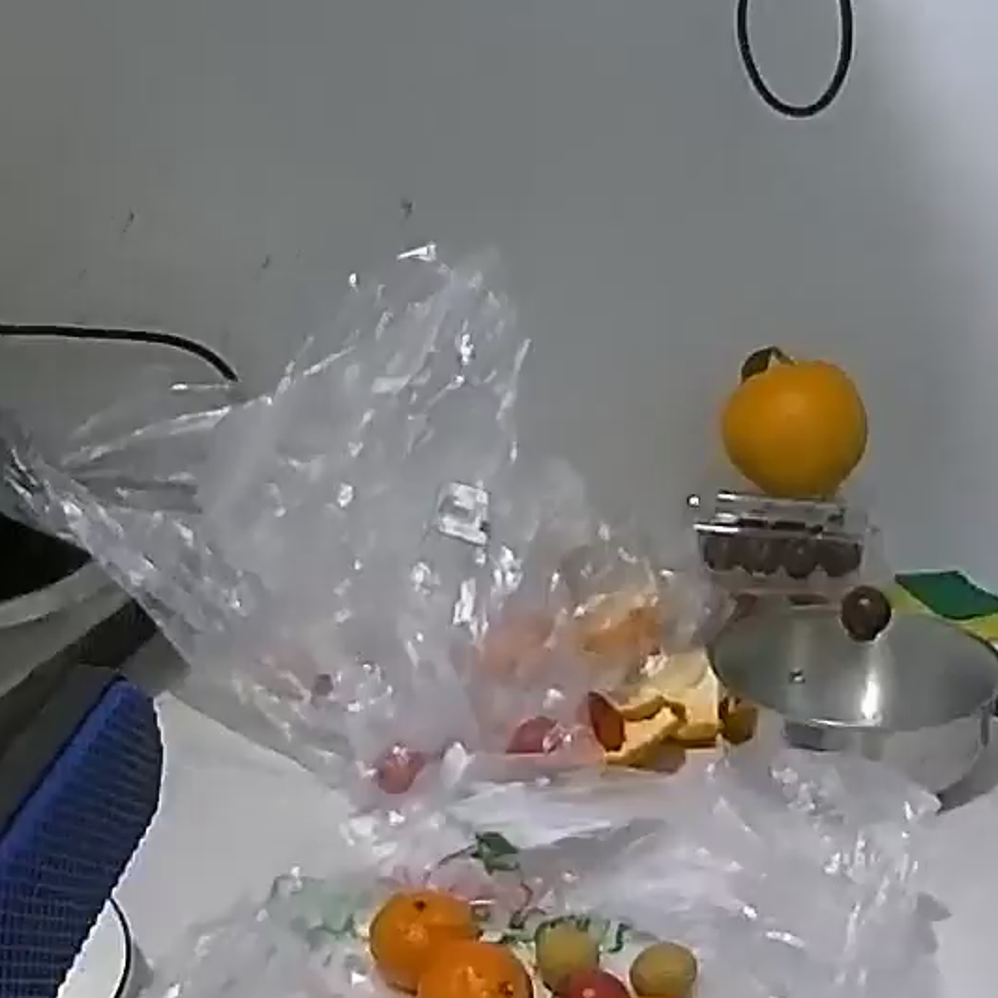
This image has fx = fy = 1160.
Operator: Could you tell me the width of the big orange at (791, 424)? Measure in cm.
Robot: 9.8 centimeters
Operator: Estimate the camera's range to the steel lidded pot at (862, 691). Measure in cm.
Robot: 61.5 centimeters
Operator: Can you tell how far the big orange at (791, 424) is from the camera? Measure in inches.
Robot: 29.0 inches
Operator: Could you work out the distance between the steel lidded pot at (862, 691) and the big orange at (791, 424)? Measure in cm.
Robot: 19.0 centimeters
